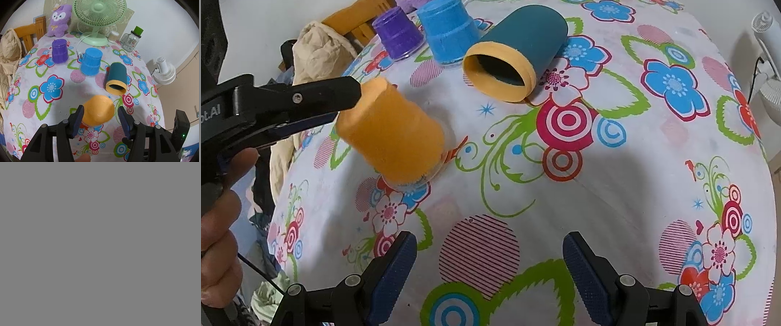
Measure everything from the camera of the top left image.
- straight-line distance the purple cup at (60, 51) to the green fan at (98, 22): 19.9cm
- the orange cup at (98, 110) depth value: 12.5cm
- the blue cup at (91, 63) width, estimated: 6.0cm
